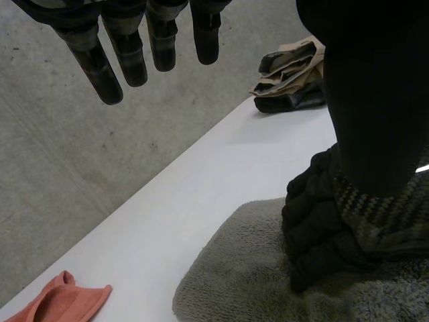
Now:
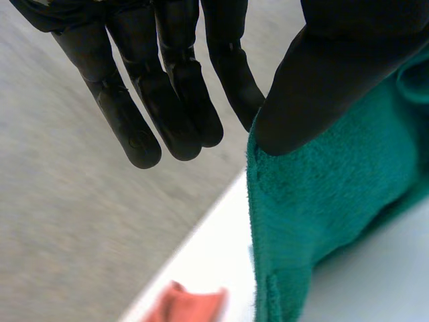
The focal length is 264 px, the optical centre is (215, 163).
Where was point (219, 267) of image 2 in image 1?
[115, 261]
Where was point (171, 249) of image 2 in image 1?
[78, 234]
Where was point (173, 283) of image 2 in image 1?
[63, 273]
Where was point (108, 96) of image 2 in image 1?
moved
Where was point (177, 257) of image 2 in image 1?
[82, 244]
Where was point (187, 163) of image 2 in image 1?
[110, 147]
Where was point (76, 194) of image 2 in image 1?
out of view
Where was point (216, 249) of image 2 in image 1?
[119, 242]
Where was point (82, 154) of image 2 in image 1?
out of view
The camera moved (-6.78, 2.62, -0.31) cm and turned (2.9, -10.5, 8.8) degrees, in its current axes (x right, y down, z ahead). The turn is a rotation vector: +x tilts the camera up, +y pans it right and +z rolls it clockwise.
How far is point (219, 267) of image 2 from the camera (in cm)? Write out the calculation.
In image 1: (115, 261)
Lens distortion: small
With the camera's turn undone = (115, 261) rotated by (-2.9, 10.5, -8.8) degrees = (182, 282)
Shift in x = 182 - 219 = -37 px
Pixels from centre = 182 - 215 = -33 px
Depth = (focal length * move right - pixels from centre * move ahead) / shift = (264 * (-6.78) - (-33) * (-0.31)) / (-37) = (-1789.92 - 10.23) / (-37) = -1800.15 / (-37) = 48.7 cm
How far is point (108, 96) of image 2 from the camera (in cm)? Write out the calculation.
In image 1: it moved, so can't triangulate
Depth by eye ≈ 12.3 cm
